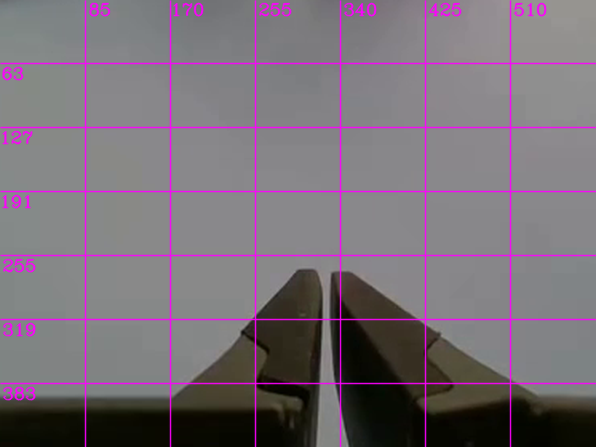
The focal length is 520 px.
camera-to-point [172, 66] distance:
40.9 centimeters.
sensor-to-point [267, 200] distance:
32.8 centimeters.
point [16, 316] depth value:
28.4 centimeters.
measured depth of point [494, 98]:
37.6 centimeters.
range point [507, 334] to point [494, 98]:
18.2 centimeters.
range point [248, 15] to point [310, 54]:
8.0 centimeters.
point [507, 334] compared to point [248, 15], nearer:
Point [507, 334].
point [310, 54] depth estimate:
41.2 centimeters.
